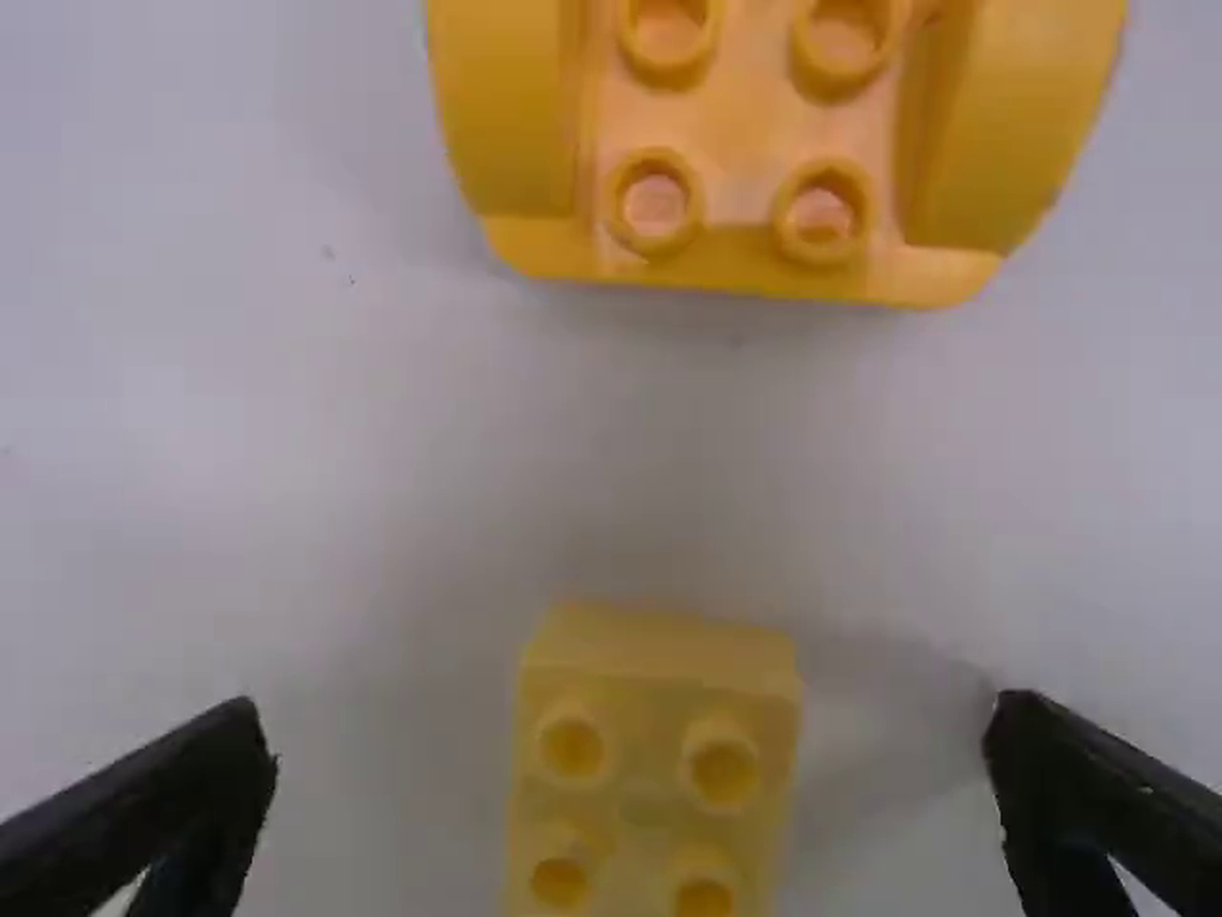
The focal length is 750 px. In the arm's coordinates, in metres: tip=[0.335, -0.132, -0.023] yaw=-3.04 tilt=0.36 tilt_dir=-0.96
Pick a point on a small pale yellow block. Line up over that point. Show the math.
Small pale yellow block: pixel (650, 767)
Spot straight below the gripper: (631, 736)
Offset right in the picture: about 0.004 m
Offset up in the picture: about 0.004 m
Picture right, in the arm's axes = (cos(yaw), sin(yaw)) = (cos(-3.04), sin(-3.04)) = (-0.995, -0.101)
Picture up, in the arm's axes = (-sin(yaw), cos(yaw)) = (0.101, -0.995)
Move = offset right * picture right + offset up * picture up = 0.004 * (-0.995, -0.101) + 0.004 * (0.101, -0.995) = (-0.004, -0.004) m
Target = tip + move = (0.335, -0.132) + (-0.004, -0.004) = (0.331, -0.136) m
Length of the move = sqrt((-0.004)^2 + (-0.004)^2) = 0.006 m
Lined up before moving (within 0.02 m)? 0.006 < 0.02, so yes
